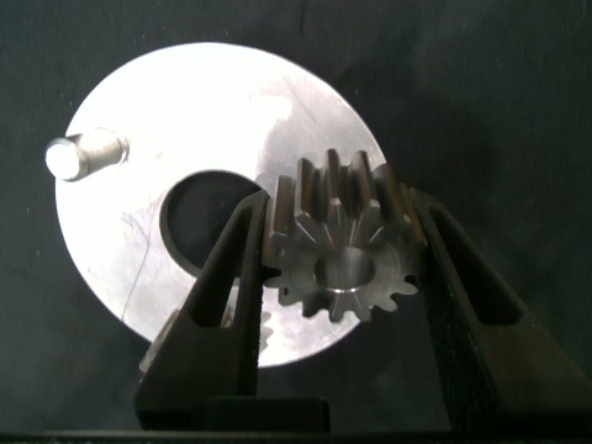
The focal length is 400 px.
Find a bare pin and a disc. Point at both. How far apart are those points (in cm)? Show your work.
Bare pin: at (84, 156), depth ~ 12.6 cm
Disc: at (183, 111), depth ~ 14.4 cm
Difference in the image plane ~ 3.2 cm
Depth difference = 14.4 - 12.6 = 1.8 cm
Straight-line distance = sqrt(difference in the image plane**2 + depth difference**2) = sqrt(3.2**2 + 1.8**2) = 3.7 cm
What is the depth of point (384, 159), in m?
0.14
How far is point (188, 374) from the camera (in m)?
0.07
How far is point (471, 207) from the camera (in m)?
0.15
